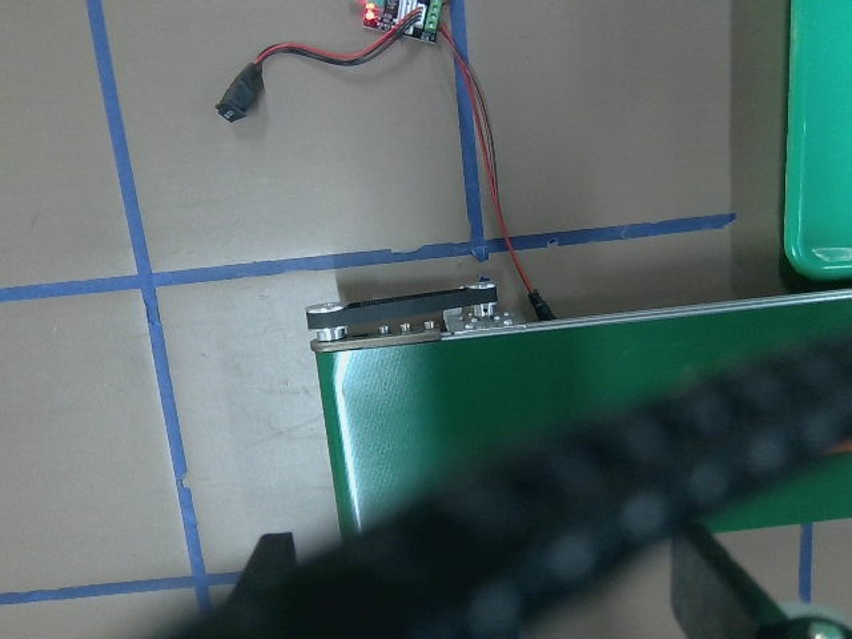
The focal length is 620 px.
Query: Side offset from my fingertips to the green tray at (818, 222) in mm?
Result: right by 260 millimetres
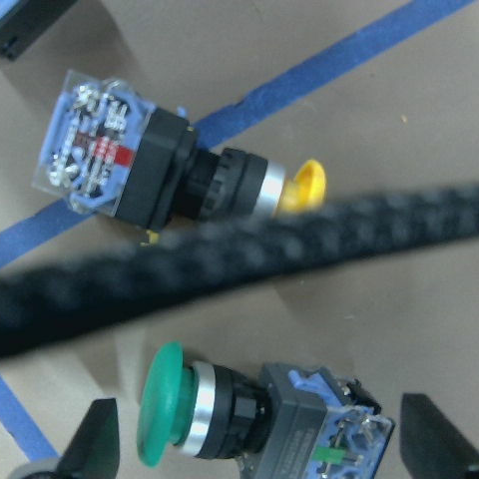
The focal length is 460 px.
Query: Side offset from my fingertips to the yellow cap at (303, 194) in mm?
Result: right by 11 millimetres
